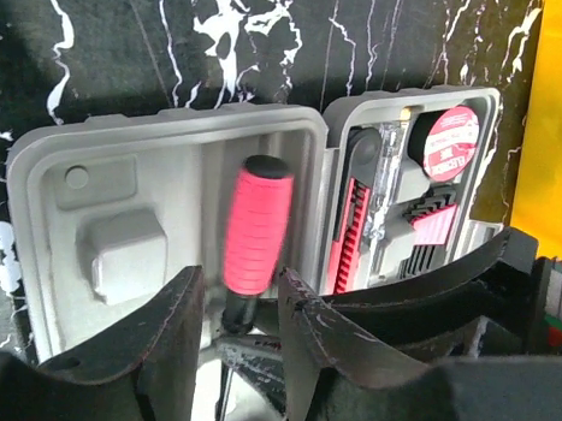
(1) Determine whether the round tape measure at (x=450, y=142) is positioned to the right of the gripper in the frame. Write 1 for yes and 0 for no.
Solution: 1
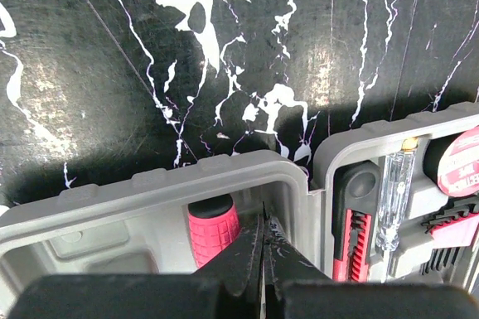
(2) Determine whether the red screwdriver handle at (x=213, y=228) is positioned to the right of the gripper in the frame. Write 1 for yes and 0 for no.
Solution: 0
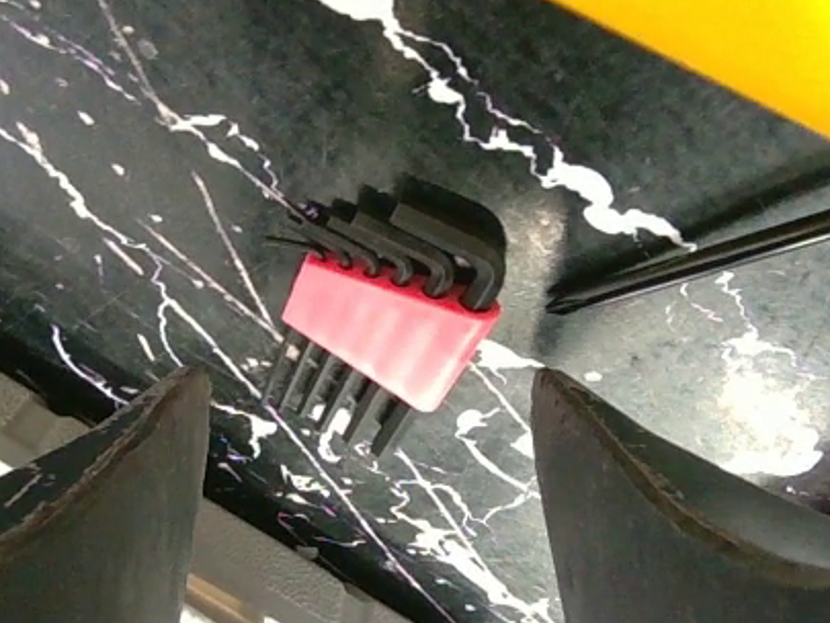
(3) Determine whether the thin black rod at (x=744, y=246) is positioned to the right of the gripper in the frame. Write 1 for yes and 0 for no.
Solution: 1
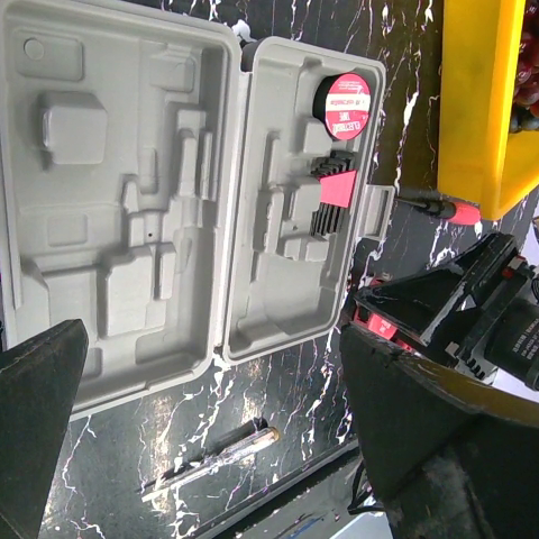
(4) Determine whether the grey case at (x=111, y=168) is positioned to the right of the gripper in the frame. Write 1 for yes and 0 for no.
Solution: 0
